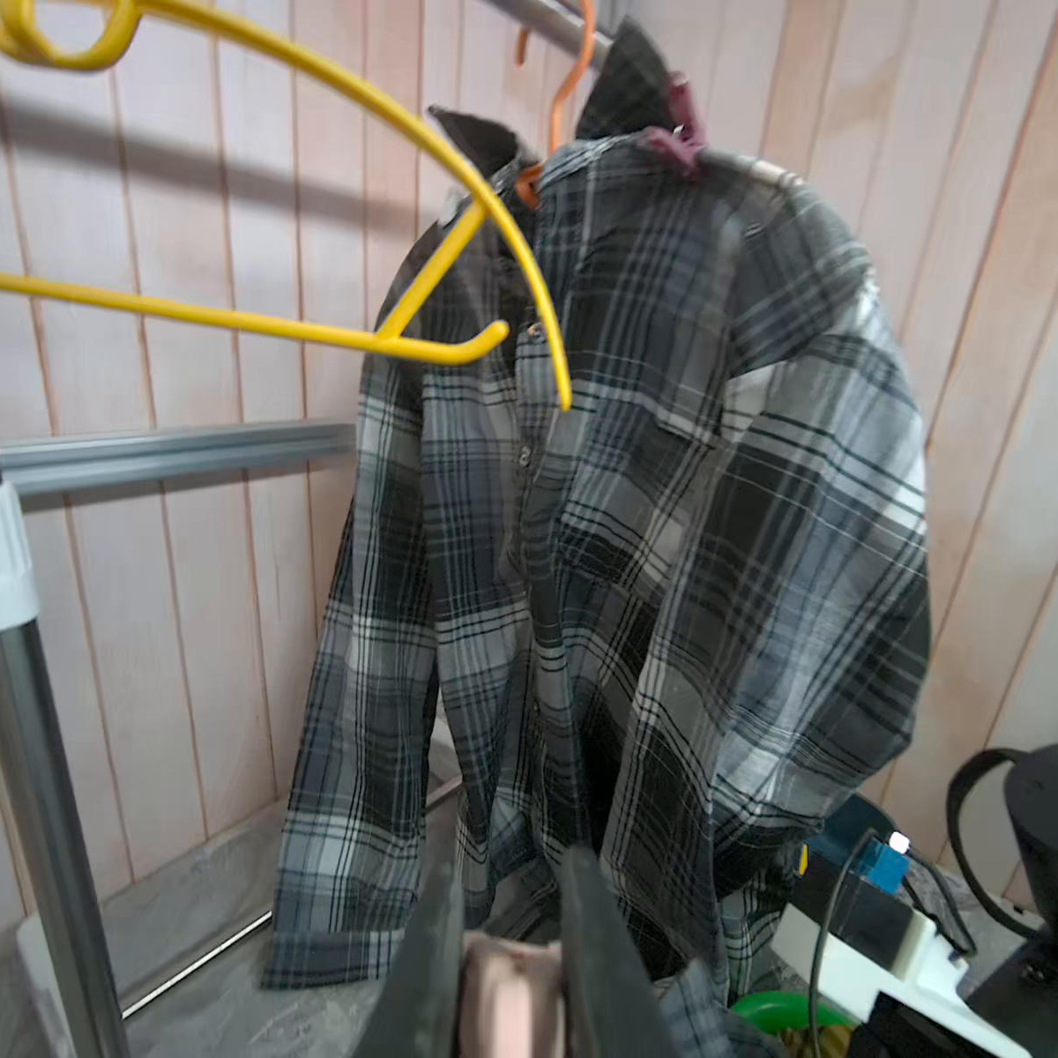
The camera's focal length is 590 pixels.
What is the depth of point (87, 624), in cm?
47.1
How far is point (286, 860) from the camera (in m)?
0.483
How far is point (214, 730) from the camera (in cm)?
57.5
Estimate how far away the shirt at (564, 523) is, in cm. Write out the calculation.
Actual size ≈ 38.9 cm
Edge pixels: (356, 488), (926, 586)
Size in the image = √((926 − 356)² + (586 − 488)²) = 578 px
Distance from the camera = focal length × actual size ÷ size in the image = 590 × 38.9 ÷ 578 = 39.7 cm
